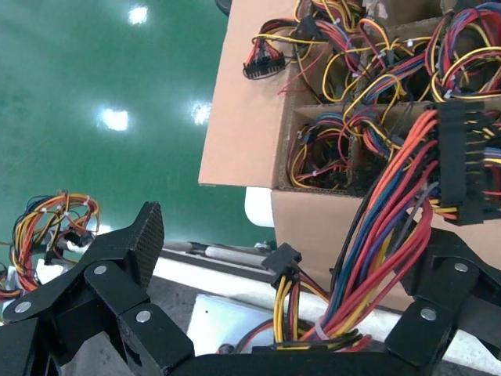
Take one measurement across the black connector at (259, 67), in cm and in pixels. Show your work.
Actual size ≈ 5.3 cm
Edges: (243, 73), (284, 60)
Size in the image = √((284 - 243)² + (73 - 60)²) = 43 px
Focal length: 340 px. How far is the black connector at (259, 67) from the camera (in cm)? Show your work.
Depth = focal length · actual size / size in the image = 340 · 5.3 / 43 = 41.9 cm
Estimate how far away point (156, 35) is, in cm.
208.7
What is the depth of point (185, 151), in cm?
178.5
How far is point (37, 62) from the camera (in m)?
2.777
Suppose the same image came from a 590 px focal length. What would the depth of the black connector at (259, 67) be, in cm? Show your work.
Depth = focal length · actual size / size in the image = 590 · 5.3 / 43 = 72.7 cm
